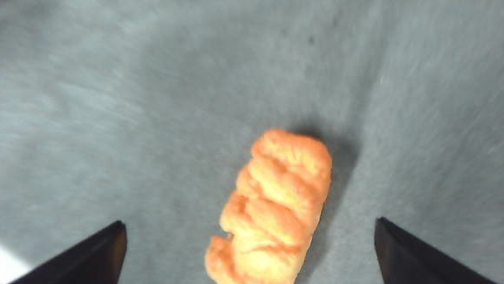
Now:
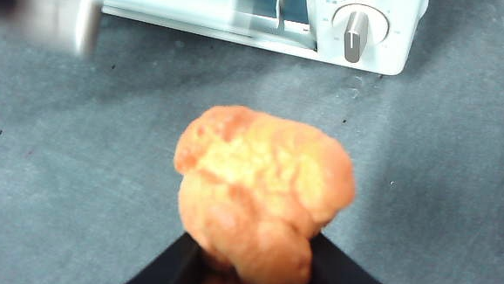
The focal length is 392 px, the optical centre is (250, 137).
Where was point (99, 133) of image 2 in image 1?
[103, 62]
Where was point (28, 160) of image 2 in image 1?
[46, 93]
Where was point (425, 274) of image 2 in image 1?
[412, 169]
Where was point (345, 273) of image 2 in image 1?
on the gripper
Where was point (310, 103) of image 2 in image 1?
[300, 8]
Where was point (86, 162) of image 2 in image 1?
[94, 91]
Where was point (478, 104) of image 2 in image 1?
out of view
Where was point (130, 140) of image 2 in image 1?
[130, 66]
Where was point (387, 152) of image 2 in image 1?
[378, 49]
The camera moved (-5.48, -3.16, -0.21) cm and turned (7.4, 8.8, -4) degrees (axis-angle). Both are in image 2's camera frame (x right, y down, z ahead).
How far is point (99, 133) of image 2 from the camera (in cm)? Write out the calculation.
In image 1: (103, 62)
Lens distortion: small
Corrected for the turn = (103, 62) rotated by (-7.4, -8.8, 4) degrees = (37, 97)
Shift in x = 37 - 99 = -62 px
Pixels from centre = 37 - 250 = -213 px
Depth = (focal length * move right - pixels from centre * move ahead) / shift = (392 * (-5.48) - (-213) * (-0.21)) / (-62) = (-2148.16 - 44.73) / (-62) = -2192.89 / (-62) = 35.4 cm
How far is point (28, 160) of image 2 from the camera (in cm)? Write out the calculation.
In image 1: (46, 93)
Lens distortion: small
Corrected for the turn = (46, 93) rotated by (-7.4, -8.8, 4) degrees = (-33, 124)
Shift in x = -33 - 28 = -61 px
Pixels from centre = -33 - 250 = -283 px
Depth = (focal length * move right - pixels from centre * move ahead) / shift = (392 * (-5.48) - (-283) * (-0.21)) / (-61) = (-2148.16 - 59.43) / (-61) = -2207.59 / (-61) = 36.2 cm
